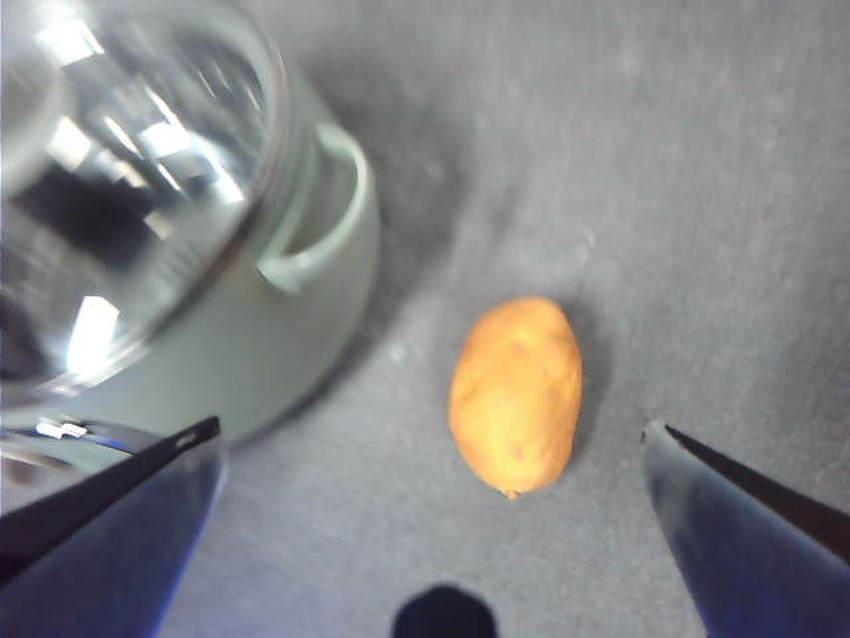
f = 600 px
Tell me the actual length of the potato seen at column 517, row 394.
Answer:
95 millimeters
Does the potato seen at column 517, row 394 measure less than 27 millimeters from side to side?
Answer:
no
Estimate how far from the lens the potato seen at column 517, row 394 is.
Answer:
269 millimeters
